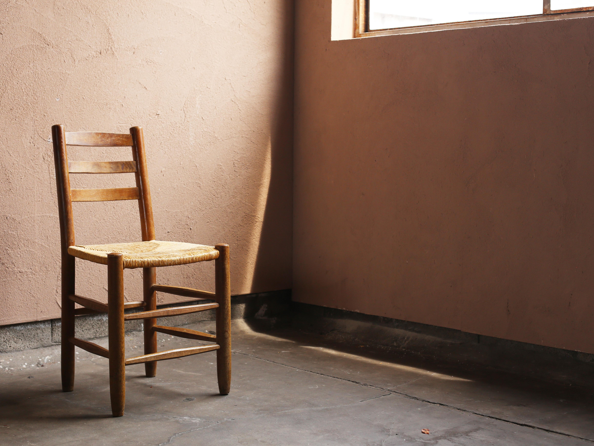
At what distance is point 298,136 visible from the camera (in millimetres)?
3496

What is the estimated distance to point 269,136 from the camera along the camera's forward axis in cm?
343

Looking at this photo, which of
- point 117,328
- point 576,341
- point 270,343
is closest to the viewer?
point 117,328

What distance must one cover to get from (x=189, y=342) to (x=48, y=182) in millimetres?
981

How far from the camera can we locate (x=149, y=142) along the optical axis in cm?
295

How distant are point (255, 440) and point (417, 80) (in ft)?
5.84

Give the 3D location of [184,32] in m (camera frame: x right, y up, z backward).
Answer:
(-0.52, 0.89, -3.06)

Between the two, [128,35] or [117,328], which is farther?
[128,35]

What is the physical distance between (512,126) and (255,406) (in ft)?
4.95

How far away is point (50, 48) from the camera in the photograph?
2640mm

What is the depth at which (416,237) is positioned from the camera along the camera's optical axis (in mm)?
2985

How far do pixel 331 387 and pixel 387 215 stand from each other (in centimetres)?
97

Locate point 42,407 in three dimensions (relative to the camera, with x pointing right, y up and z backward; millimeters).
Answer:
(-831, -604, -2145)

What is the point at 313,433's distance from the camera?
76.8 inches

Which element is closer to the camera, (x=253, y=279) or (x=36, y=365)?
(x=36, y=365)

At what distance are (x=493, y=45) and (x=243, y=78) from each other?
123 centimetres

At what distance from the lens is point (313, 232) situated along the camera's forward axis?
11.3 feet

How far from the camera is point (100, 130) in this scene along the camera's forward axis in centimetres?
280

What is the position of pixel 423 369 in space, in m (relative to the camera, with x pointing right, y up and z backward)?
(0.52, -0.60, -2.67)

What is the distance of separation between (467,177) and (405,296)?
63cm

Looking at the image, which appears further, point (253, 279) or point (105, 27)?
point (253, 279)

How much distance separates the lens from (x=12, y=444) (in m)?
1.83

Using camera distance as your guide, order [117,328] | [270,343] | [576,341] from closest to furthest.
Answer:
[117,328], [576,341], [270,343]
